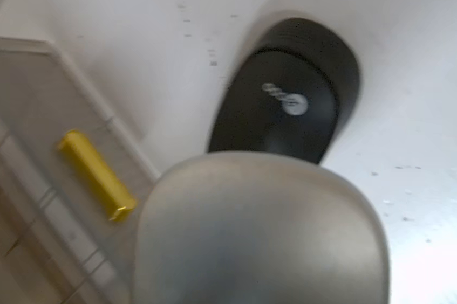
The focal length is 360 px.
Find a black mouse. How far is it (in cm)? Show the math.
Location: (288, 92)
Endpoints: (235, 74), (345, 122)
Apparent size = sqrt((345 - 235)**2 + (122 - 74)**2) = 120 px
Real size ~ 5.6 cm
Distance from the camera = focal length * real size / apparent size = 360 * 5.6 / 120 = 16.8 cm
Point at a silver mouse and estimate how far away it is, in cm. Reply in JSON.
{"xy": [261, 273], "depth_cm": 7.7}
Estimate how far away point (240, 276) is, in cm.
7.8
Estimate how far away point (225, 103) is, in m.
0.182
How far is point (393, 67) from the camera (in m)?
0.173
